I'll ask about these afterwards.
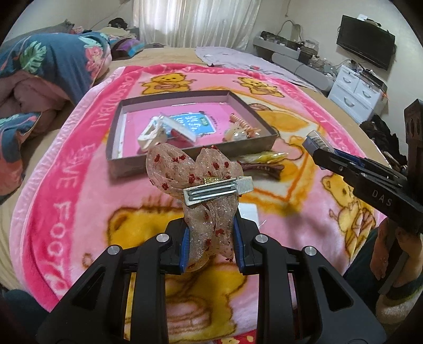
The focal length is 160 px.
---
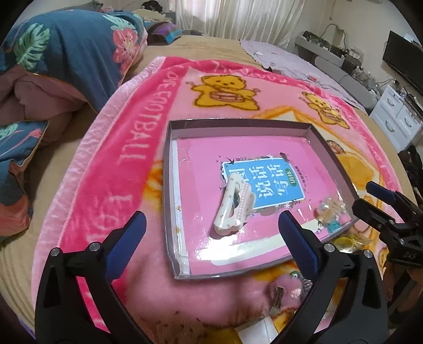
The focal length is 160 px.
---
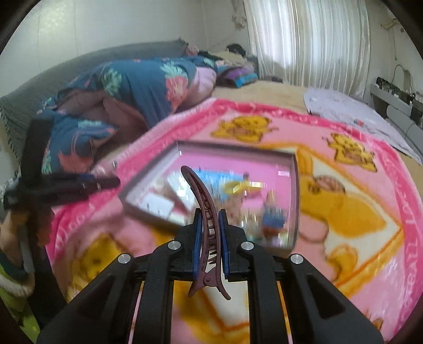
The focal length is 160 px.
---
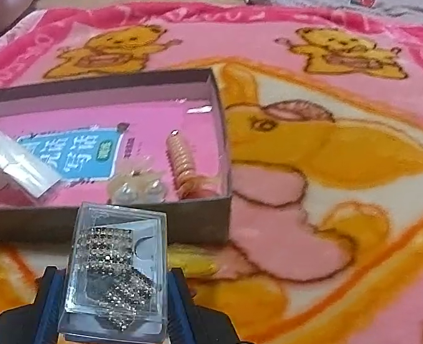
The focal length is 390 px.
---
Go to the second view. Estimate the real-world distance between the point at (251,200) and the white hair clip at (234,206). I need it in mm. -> 21 millimeters
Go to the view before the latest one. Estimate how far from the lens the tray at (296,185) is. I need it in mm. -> 260 millimeters
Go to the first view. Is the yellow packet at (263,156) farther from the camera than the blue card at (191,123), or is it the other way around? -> the blue card
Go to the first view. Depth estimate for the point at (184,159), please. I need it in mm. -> 110 millimeters
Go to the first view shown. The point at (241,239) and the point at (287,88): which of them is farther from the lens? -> the point at (287,88)
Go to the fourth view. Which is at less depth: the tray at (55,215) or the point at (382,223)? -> the tray at (55,215)
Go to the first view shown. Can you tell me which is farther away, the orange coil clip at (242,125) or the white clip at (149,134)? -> the orange coil clip
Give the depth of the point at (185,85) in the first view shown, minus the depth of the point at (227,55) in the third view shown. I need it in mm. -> -1365 millimeters
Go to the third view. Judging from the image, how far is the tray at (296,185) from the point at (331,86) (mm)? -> 2661 millimeters
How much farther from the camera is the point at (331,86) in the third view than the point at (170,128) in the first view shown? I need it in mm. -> 1458 millimeters
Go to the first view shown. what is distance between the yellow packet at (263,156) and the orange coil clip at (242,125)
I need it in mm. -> 110 millimeters
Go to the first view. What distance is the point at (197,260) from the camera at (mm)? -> 99 millimeters
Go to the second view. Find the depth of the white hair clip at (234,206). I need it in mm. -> 180 millimeters
